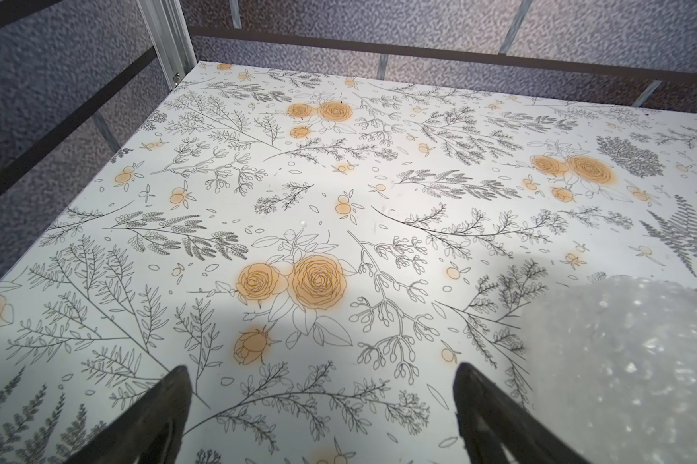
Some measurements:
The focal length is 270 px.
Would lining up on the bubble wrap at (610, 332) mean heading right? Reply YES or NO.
YES
